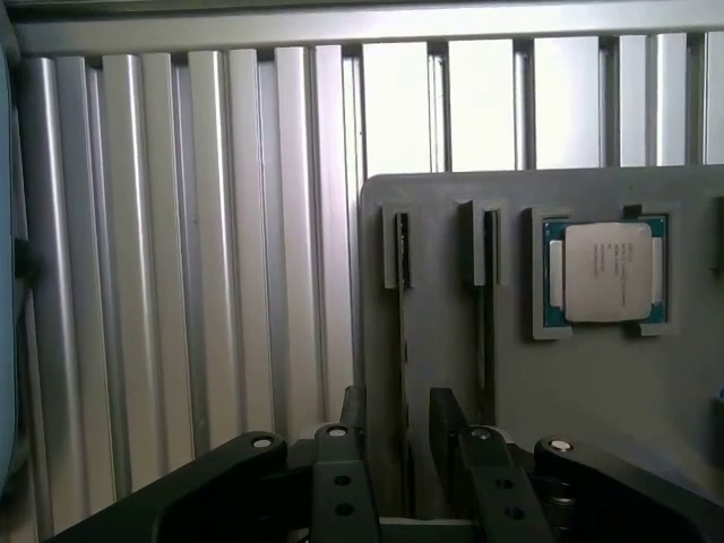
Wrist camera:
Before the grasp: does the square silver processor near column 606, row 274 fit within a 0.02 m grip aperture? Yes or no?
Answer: No
